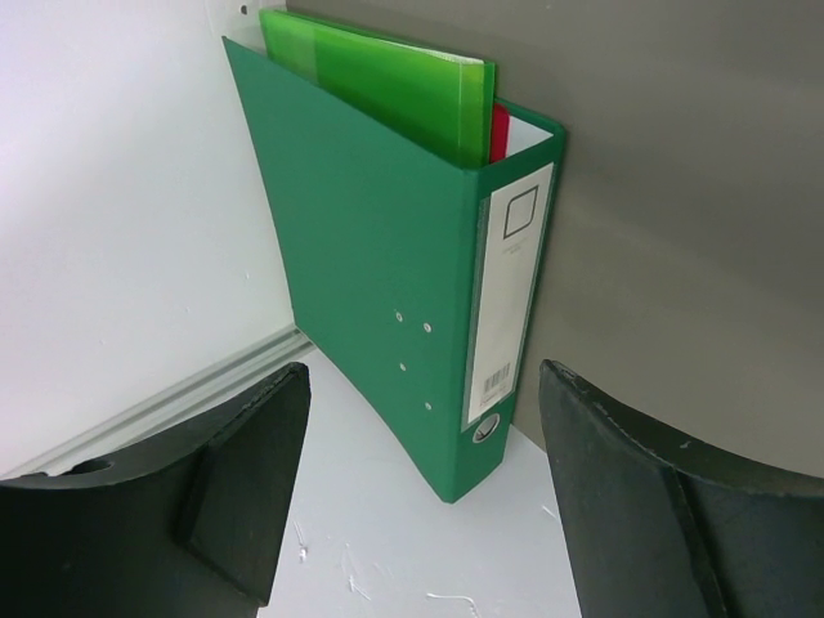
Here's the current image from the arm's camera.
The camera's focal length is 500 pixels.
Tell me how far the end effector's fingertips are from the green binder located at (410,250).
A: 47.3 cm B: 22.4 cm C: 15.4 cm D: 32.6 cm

C

